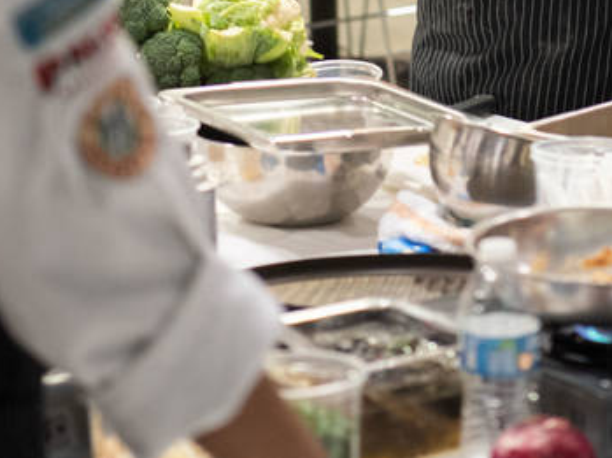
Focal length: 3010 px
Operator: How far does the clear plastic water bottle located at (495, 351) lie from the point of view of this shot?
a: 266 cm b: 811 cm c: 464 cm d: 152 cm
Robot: a
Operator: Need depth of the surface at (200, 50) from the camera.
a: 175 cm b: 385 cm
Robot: b
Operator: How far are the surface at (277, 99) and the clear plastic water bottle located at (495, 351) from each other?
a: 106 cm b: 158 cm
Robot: a
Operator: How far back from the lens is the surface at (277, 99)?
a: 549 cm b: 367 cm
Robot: b
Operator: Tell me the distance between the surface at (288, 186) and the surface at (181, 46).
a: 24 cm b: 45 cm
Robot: b
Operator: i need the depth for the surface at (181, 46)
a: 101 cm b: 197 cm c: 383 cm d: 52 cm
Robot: c
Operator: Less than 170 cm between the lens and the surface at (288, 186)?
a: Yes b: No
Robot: b
